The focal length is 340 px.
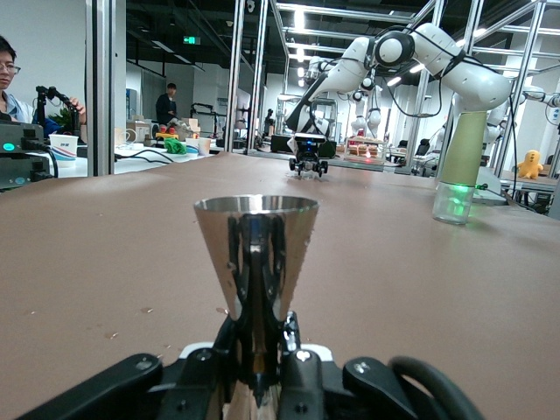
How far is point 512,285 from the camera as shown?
408mm

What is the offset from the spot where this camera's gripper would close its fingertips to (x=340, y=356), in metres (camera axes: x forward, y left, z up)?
(0.075, -0.051, -0.039)

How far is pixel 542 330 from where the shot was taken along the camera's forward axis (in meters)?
0.308

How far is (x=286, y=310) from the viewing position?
12.4cm

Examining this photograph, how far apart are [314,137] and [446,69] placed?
18.26 inches

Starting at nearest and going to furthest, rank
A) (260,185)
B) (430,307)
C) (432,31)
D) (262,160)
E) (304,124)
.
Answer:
(430,307) → (260,185) → (432,31) → (304,124) → (262,160)

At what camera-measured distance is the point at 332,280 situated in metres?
0.367

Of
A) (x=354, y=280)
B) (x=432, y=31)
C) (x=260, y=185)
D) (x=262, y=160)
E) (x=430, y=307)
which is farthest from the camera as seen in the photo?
(x=262, y=160)

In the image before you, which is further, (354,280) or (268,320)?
(354,280)

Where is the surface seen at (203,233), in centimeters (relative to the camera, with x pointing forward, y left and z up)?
(11.5, 2.7, -0.7)

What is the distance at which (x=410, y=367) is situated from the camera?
11.8cm

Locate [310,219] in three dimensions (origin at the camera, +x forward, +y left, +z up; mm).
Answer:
(115, -9, -2)

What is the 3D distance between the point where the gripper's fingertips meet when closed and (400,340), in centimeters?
15.0

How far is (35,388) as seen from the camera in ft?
0.597

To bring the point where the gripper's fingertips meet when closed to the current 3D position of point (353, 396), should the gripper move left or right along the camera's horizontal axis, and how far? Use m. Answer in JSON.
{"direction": "right", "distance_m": 0.032}

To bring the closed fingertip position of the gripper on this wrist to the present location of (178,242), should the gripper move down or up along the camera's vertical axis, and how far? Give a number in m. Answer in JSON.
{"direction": "up", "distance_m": 0.026}

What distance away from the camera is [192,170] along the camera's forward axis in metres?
1.079

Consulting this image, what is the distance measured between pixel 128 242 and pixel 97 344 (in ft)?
0.663

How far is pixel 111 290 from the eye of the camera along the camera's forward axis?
0.291 m

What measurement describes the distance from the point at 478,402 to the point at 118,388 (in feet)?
0.697

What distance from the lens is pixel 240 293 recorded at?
11.4 centimetres

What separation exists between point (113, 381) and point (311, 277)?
27.9 cm

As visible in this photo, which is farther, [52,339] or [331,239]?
[331,239]

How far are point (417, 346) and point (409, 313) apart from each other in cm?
5.2

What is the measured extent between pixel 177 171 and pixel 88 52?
420mm

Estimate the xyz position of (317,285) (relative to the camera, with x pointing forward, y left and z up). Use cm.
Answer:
(35.0, -3.5, -7.4)

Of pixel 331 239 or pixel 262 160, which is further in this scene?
pixel 262 160
